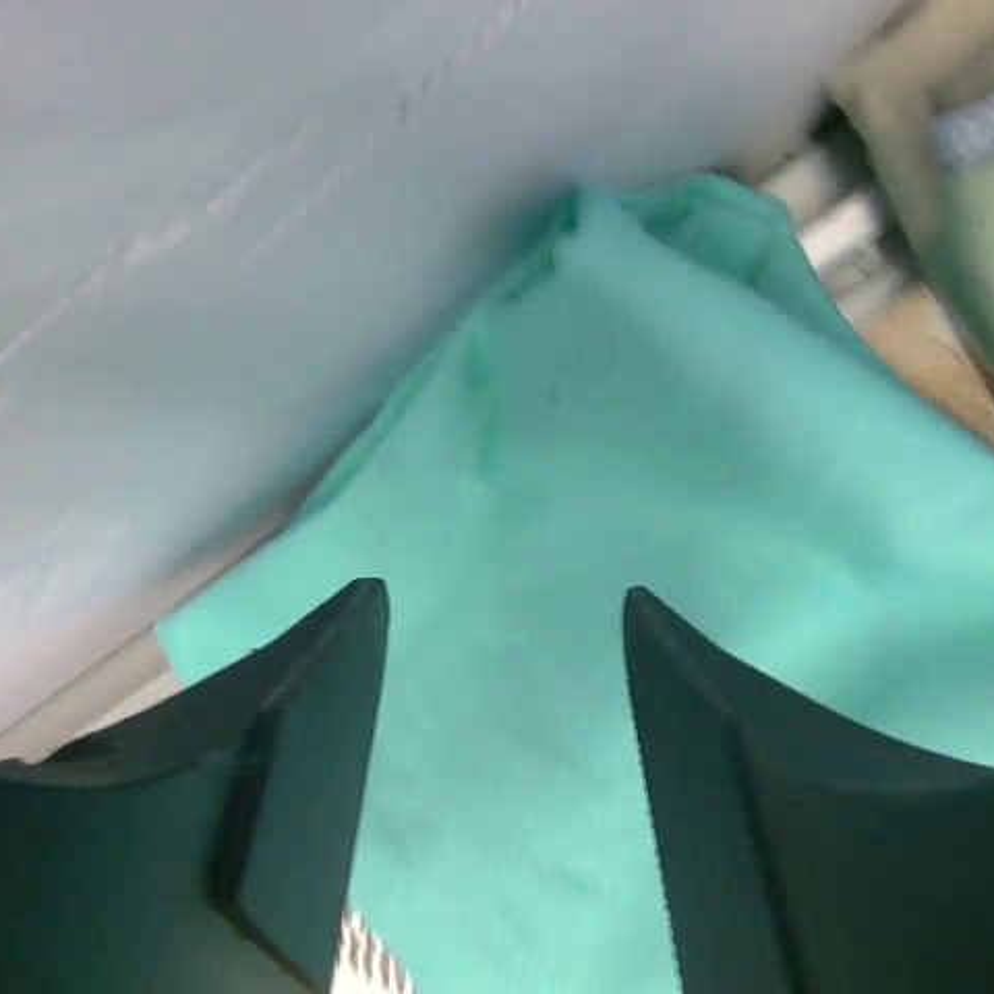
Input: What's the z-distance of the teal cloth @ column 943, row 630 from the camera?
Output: 17.6 centimetres.
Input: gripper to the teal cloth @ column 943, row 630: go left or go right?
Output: Right.
